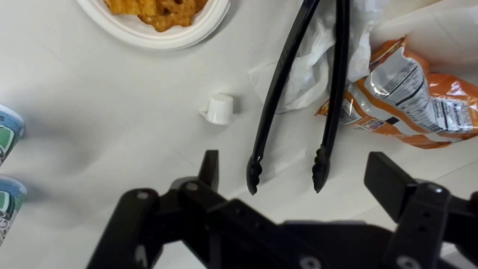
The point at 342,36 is 1.9 inches above the work surface.
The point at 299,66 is 2.3 inches above the work surface.
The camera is 11.7 inches above the work surface.
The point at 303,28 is 2.2 inches above the work surface.
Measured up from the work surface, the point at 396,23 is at 1.1 inches.
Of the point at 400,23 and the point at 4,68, the point at 4,68 is lower.
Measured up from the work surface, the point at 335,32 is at 1.7 inches.
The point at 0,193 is 1.1 inches above the work surface.
